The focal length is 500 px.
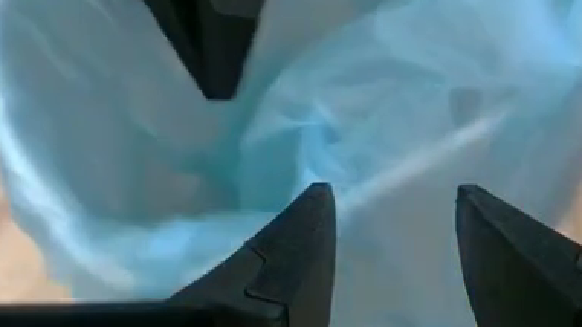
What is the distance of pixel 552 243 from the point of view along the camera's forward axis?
0.072 m

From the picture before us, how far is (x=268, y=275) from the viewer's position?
6.8cm

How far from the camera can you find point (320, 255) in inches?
3.25

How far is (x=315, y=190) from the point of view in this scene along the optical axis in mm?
104

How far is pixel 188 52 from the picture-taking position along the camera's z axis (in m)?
0.208

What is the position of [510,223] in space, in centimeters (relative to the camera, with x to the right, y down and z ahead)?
(3.8, 1.0, 8.1)

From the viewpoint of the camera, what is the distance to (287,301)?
2.46 inches

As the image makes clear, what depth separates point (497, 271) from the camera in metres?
0.081

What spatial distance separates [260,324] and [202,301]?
0.037 feet

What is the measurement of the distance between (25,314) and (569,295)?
5.8 cm

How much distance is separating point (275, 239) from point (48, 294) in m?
0.430

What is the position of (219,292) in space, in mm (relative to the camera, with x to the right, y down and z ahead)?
(-9, 16, 64)

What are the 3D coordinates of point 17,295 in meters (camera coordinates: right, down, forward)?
(-0.225, 0.109, 0.452)

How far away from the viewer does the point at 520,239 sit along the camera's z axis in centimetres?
7.5

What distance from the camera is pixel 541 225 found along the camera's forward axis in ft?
0.261

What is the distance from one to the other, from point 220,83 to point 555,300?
168 millimetres
